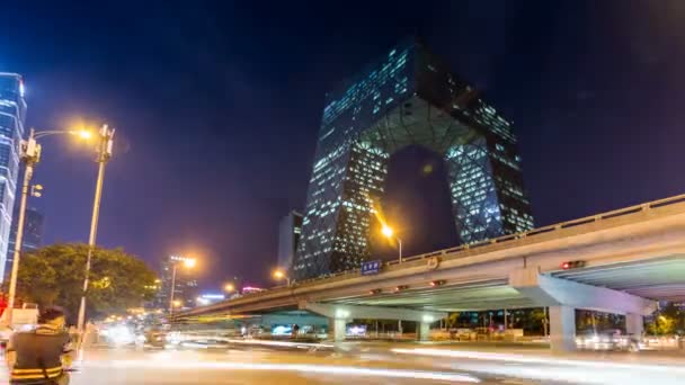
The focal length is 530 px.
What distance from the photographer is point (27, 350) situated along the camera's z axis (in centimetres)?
576

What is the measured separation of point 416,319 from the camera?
244 ft

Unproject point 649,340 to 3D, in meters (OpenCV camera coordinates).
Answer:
(33.90, 16.36, 58.00)

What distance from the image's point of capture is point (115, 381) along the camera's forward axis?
13.7 m

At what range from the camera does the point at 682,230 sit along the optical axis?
25.7 m

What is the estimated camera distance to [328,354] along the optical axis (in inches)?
1227

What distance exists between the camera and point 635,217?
2767 centimetres

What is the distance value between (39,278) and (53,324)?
3755 centimetres

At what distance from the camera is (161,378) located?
1466cm

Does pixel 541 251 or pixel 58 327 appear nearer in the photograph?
pixel 58 327

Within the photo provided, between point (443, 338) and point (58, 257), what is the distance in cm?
5480

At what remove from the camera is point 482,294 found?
5075 cm

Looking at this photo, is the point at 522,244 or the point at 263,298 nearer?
the point at 522,244

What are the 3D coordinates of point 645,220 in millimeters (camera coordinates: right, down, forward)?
(15557, 1420, 27016)

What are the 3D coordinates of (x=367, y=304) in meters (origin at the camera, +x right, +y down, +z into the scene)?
(3.19, 14.11, 66.12)

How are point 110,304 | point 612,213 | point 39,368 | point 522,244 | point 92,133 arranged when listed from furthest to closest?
point 110,304 > point 522,244 > point 612,213 > point 92,133 > point 39,368

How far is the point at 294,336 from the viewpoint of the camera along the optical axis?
63969 millimetres

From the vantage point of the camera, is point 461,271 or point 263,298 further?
point 263,298

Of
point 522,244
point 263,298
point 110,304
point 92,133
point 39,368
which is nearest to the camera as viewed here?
point 39,368

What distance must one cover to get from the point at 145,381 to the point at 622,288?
4152 centimetres

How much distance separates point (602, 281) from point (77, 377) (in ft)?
118

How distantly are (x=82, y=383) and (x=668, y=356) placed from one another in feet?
111

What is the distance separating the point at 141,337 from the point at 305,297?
2243cm
